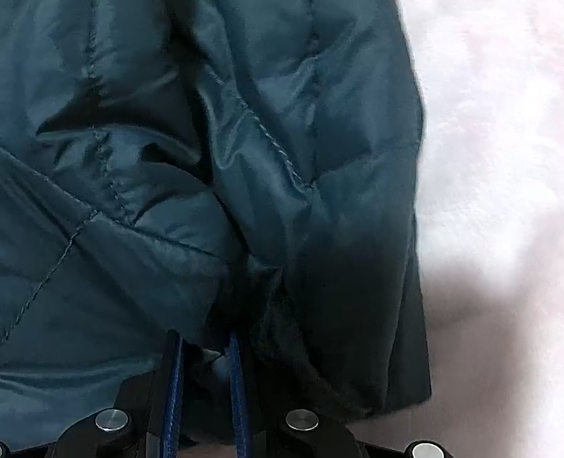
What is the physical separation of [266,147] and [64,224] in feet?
0.193

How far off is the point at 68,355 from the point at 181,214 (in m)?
0.054

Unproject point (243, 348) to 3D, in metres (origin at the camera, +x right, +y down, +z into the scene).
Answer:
(-0.009, 0.029, 0.098)

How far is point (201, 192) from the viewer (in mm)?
107

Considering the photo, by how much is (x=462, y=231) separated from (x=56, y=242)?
118mm

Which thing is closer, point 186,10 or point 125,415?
point 125,415

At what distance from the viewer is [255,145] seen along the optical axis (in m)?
0.107

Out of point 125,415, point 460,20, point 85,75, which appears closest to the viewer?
point 125,415

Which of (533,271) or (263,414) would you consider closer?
(263,414)

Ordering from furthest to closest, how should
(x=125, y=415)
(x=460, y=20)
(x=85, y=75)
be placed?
(x=460, y=20)
(x=85, y=75)
(x=125, y=415)

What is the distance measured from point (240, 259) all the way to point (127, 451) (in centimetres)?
5.8

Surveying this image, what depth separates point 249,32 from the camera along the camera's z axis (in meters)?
0.104

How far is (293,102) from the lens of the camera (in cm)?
10.4

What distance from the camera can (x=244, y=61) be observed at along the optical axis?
0.106 m

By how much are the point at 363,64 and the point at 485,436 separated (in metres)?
0.109

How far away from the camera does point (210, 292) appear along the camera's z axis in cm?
10.2

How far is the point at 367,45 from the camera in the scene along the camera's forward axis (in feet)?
0.327

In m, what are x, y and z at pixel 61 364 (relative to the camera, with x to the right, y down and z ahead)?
(-0.063, 0.040, 0.102)

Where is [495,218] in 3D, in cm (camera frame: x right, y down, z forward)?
(6.8, -0.4, 11.6)

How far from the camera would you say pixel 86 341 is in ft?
0.340

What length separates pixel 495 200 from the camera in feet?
0.387

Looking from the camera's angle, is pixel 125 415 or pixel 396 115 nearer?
pixel 125 415

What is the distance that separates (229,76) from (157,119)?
0.079 feet
